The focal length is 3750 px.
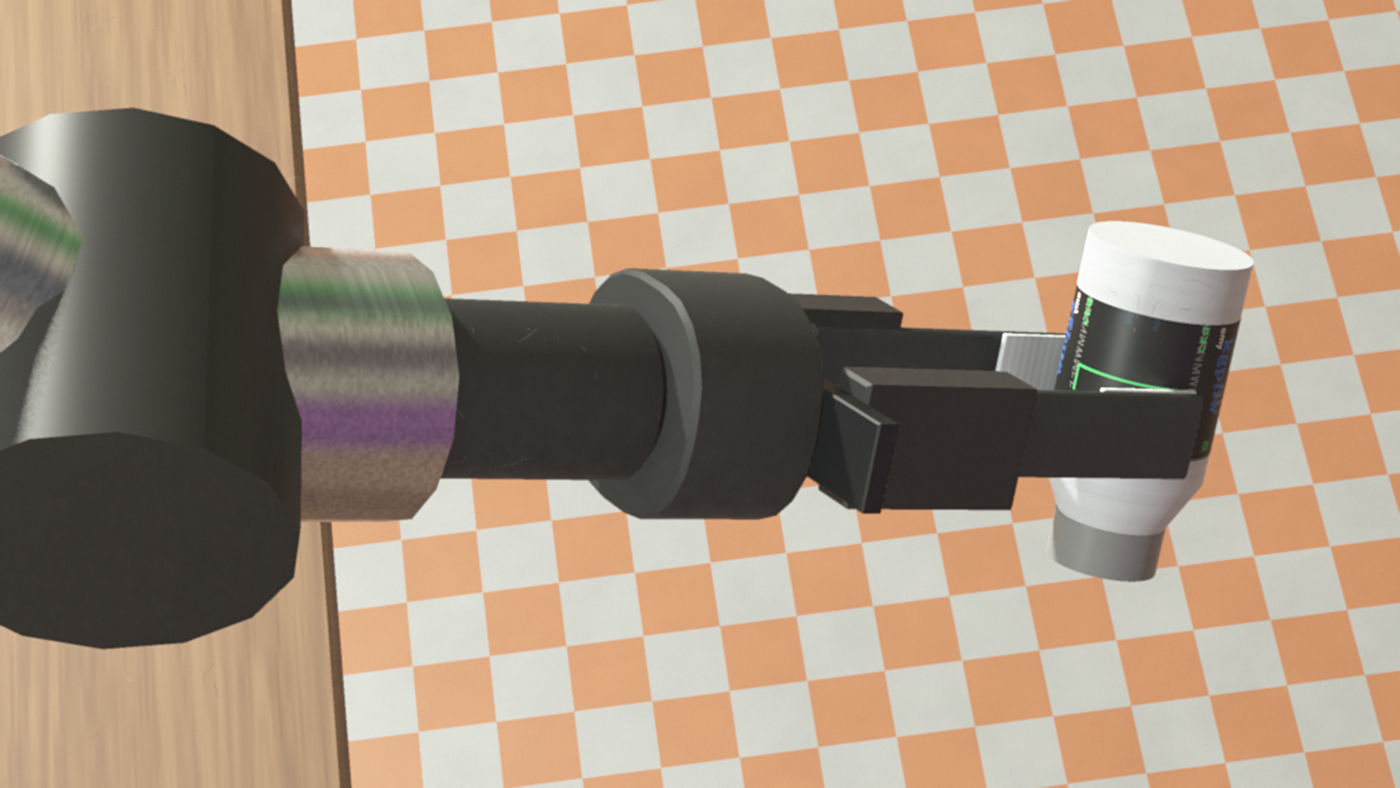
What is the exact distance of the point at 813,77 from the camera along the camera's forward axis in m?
2.668

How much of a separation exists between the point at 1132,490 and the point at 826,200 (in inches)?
64.10

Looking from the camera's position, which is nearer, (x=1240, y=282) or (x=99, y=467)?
(x=99, y=467)

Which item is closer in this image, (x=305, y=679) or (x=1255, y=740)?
(x=305, y=679)

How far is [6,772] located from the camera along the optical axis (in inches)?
54.13

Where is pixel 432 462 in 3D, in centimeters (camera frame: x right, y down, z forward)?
(-6.1, 1.6, 86.0)

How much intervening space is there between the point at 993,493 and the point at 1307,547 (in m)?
1.510

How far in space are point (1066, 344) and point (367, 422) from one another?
0.224 m

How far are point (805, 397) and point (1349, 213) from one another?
1721 mm

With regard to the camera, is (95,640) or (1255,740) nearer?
(95,640)

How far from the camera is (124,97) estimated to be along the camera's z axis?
5.150 ft

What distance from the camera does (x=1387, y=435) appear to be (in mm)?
2456

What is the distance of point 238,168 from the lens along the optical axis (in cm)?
84.8

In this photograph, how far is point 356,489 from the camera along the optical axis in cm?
85.5

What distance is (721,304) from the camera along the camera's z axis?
35.60 inches

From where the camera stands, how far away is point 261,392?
2.684ft

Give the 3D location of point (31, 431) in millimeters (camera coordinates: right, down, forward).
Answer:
(-141, 8, 790)

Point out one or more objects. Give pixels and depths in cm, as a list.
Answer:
- bottle [1144, 340]: 96.9 cm
